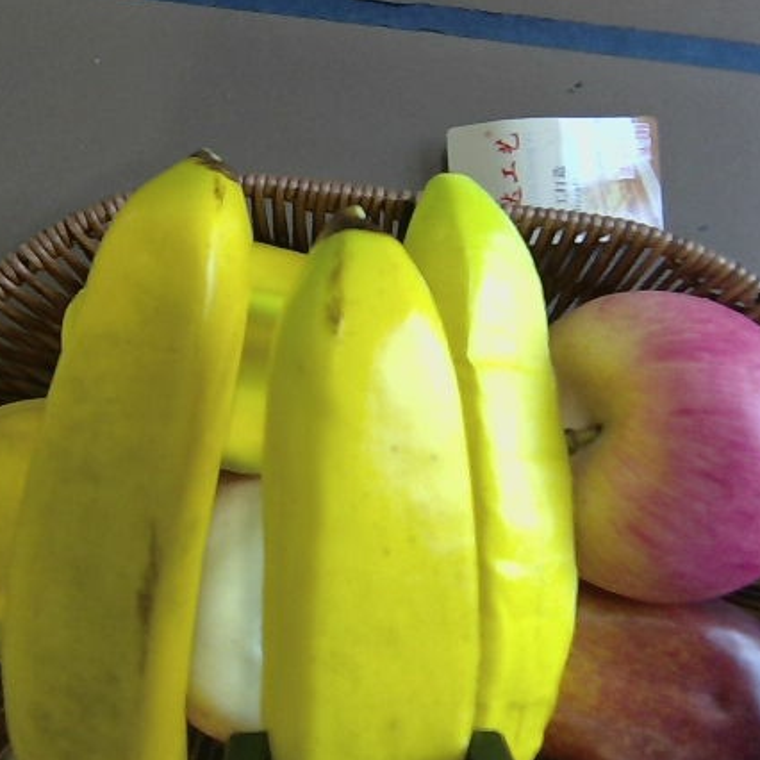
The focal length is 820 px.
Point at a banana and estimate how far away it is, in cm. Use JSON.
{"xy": [111, 532], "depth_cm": 17.5}
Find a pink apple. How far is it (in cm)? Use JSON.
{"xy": [698, 425], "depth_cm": 19.4}
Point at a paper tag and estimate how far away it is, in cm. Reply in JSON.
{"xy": [562, 163], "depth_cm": 27.7}
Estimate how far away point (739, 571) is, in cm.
20.0
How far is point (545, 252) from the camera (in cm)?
24.9
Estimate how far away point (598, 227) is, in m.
0.239
